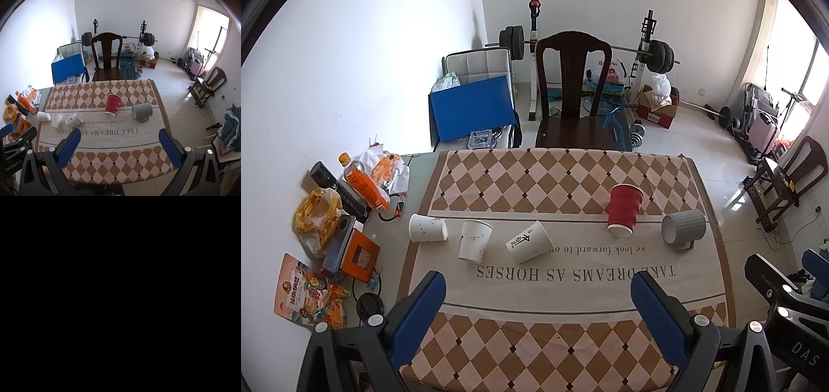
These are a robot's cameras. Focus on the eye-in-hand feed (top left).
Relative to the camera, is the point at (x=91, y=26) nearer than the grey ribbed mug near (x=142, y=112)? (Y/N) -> N.
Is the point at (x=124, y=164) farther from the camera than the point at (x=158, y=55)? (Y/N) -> N.
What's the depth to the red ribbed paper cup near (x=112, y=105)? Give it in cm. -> It's 52.9 centimeters away.
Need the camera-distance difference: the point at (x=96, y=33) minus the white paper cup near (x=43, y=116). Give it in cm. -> 102.9 centimeters.
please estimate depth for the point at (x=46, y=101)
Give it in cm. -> That's 59.9 centimeters.
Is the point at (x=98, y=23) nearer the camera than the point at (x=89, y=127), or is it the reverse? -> It looks like the point at (x=89, y=127) is nearer.
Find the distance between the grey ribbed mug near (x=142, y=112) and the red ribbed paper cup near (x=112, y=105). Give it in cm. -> 17.2 centimeters
